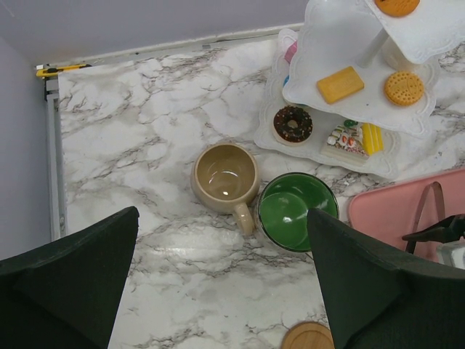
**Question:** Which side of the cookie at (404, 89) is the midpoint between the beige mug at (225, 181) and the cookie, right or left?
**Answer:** Left.

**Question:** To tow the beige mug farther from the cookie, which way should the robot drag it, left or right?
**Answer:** Left.

